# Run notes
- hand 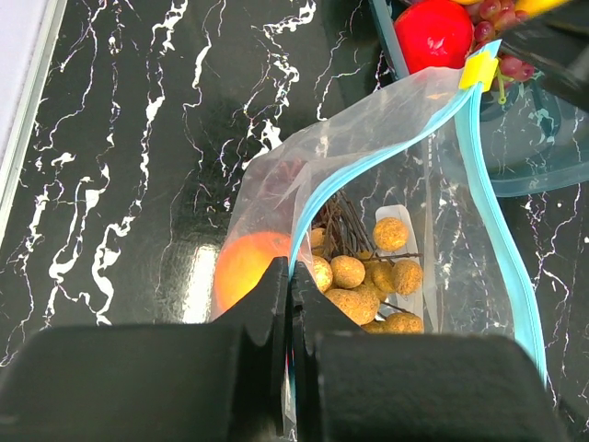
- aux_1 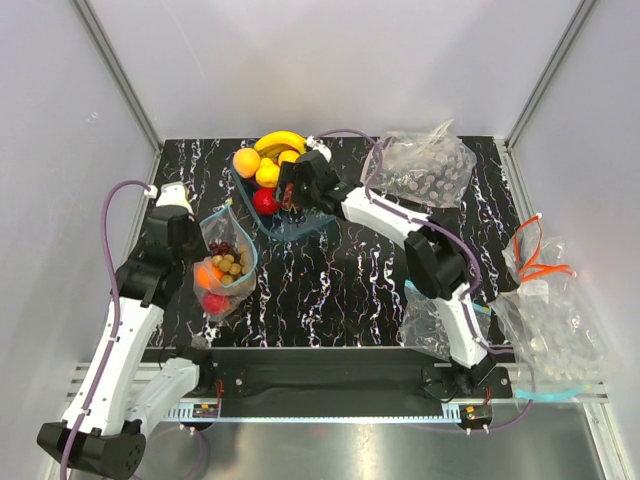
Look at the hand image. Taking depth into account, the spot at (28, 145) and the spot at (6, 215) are 72 millimetres apart.
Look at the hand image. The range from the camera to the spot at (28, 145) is 354 millimetres.
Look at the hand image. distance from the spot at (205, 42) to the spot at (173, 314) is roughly 283 millimetres
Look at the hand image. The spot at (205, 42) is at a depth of 377 millimetres.
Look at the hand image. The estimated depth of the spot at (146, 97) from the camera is 368 millimetres.
